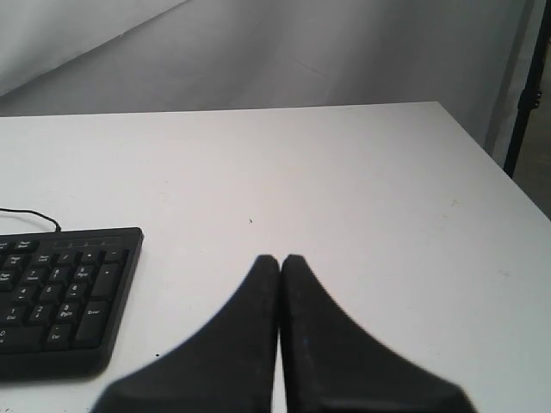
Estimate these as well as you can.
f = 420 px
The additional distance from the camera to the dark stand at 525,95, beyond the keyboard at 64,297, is 58.2 cm.
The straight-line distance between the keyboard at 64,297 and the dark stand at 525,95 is 94.4 cm.
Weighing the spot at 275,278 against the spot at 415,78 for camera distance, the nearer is the spot at 275,278.
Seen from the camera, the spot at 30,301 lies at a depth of 31.6 cm.
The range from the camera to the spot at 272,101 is 92.1 cm.
